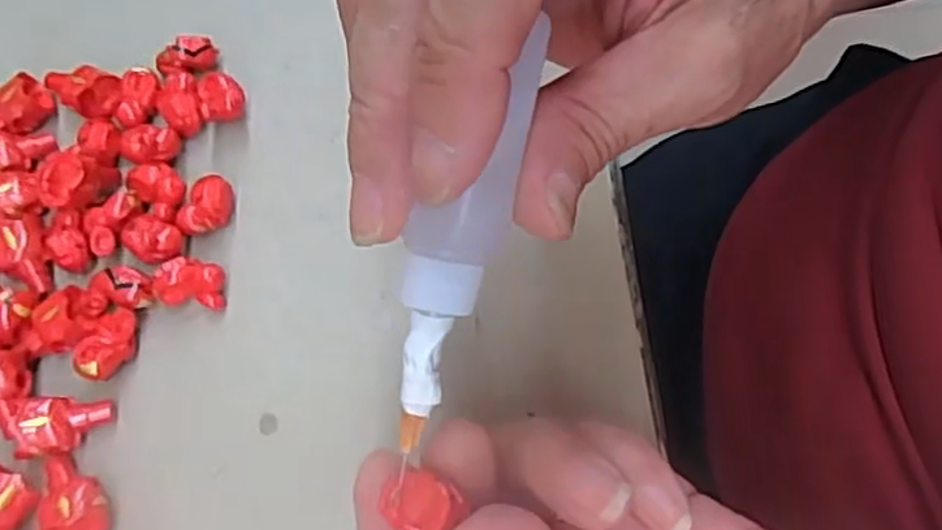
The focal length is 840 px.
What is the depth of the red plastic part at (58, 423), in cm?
23.9
